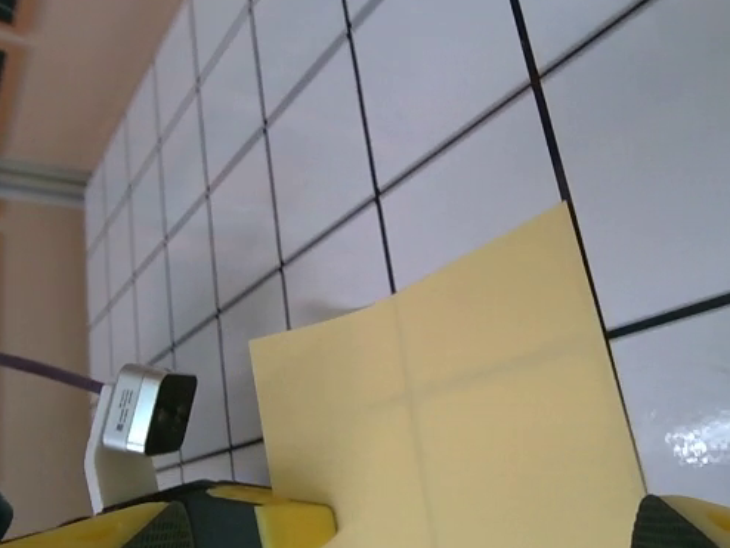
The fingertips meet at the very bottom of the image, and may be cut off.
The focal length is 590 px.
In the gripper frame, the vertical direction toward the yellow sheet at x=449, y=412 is down.
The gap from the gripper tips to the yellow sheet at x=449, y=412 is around 15.5cm.
